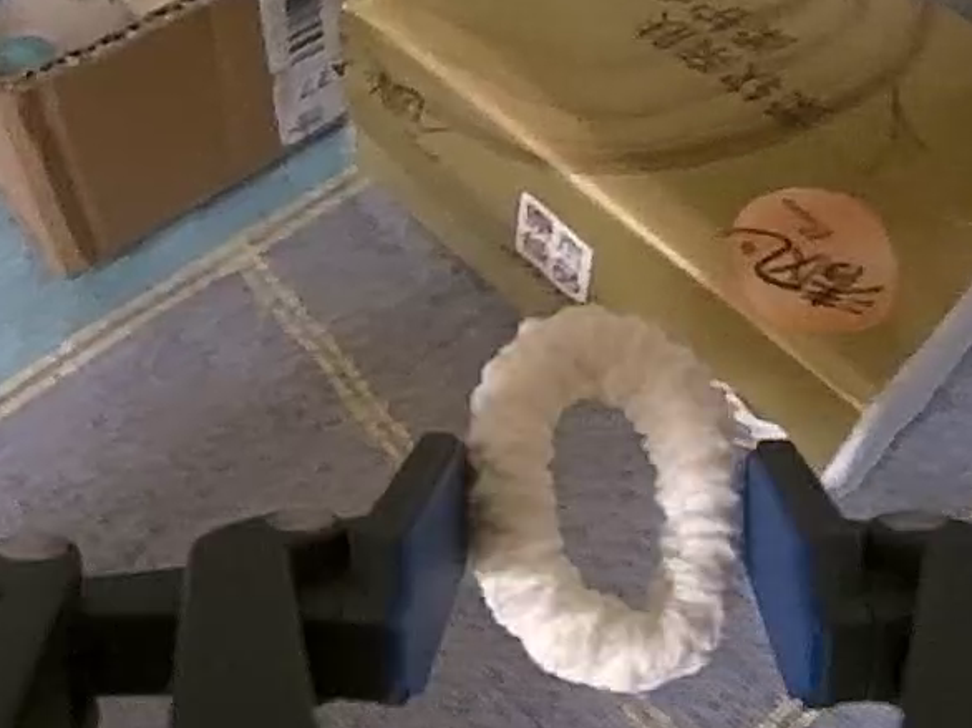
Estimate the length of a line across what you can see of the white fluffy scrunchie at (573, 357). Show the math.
Real size ≈ 4.9 cm
Edges: (597, 307), (608, 688)
Size in pixels = √((608 - 597)² + (688 - 307)²) = 381 px
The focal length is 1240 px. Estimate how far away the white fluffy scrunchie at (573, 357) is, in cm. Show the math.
Distance from the camera = focal length · real size / size in pixels = 1240 · 4.9 / 381 = 15.9 cm
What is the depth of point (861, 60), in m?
0.243
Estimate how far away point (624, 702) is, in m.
0.220
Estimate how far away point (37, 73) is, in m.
0.208
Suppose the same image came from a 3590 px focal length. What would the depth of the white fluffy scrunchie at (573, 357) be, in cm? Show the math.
Distance from the camera = focal length · real size / size in pixels = 3590 · 4.9 / 381 = 46.2 cm
